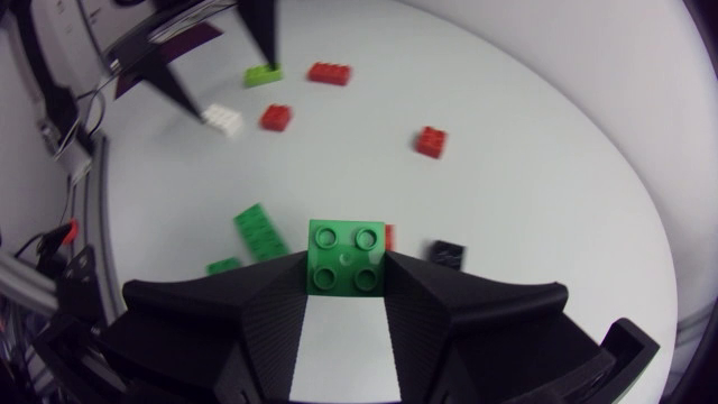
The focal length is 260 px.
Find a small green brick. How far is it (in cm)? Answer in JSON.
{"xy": [346, 250], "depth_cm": 10.6}
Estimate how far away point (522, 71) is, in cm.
44.8
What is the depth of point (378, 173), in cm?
28.6
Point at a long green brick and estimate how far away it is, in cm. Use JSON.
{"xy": [260, 231], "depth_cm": 22.6}
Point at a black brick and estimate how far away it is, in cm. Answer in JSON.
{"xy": [445, 254], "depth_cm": 21.5}
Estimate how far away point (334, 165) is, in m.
0.291
